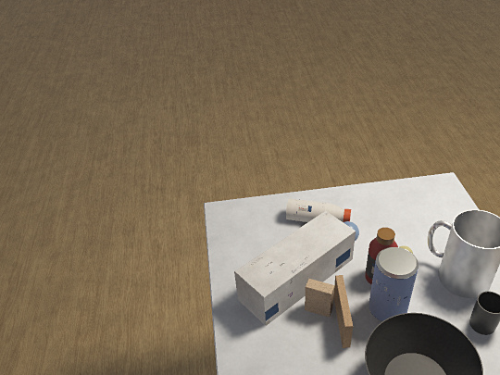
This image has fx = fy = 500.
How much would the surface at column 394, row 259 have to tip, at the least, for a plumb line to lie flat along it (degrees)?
90
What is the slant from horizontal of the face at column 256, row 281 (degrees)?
0
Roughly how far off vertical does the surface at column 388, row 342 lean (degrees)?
33
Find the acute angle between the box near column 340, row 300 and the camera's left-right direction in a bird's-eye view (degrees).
89
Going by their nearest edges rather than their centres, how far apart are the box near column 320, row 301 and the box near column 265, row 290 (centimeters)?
1.3
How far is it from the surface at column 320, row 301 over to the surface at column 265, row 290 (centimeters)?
9.8
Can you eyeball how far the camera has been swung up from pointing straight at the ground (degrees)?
51
